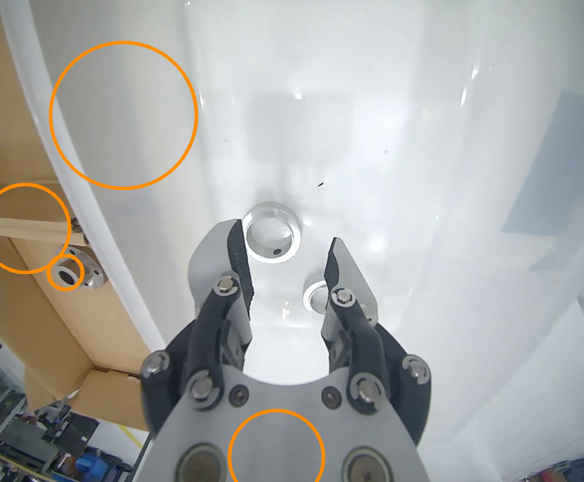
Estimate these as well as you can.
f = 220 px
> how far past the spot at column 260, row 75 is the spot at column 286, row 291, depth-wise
about 8.3 cm
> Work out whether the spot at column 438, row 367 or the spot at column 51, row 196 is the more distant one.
the spot at column 438, row 367
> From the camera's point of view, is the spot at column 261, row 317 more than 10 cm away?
yes
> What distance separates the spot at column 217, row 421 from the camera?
about 5.4 cm
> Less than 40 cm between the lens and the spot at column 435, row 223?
yes
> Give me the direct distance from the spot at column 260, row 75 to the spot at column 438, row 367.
about 35.4 cm
